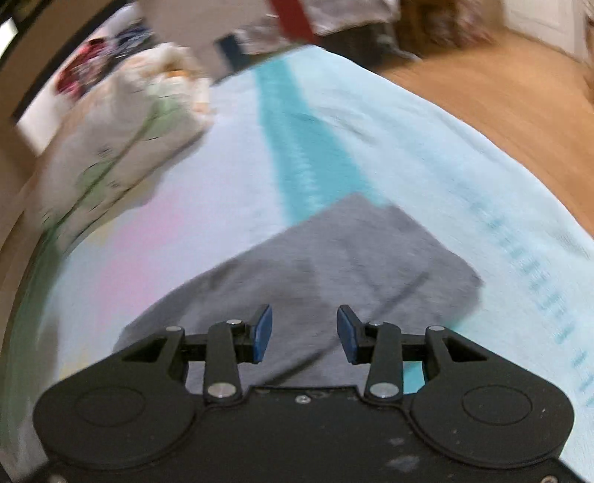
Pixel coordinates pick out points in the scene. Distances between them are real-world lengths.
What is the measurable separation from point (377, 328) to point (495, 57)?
196.2 cm

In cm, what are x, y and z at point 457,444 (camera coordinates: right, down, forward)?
(2.9, 3.7, 3.6)

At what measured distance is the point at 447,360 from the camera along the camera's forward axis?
0.064 metres

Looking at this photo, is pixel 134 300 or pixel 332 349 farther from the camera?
pixel 134 300

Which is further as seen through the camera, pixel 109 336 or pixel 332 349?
pixel 109 336

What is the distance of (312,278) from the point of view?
9.45 inches

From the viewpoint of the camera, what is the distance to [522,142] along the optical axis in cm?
69.4

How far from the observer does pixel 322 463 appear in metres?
0.037

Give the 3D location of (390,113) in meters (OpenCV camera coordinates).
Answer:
(0.130, -0.198, 0.366)

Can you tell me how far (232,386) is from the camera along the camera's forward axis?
0.057 m

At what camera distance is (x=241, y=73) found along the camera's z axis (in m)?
0.870

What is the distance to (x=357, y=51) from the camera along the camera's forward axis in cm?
130.5

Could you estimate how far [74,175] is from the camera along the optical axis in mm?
509

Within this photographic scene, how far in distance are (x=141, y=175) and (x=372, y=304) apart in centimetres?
64.1

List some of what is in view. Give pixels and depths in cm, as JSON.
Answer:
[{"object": "pants", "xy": [353, 260], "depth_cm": 24.0}, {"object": "wood floor", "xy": [501, 93], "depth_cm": 88.4}]

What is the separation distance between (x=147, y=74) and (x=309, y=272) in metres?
0.586

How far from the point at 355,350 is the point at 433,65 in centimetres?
172.4
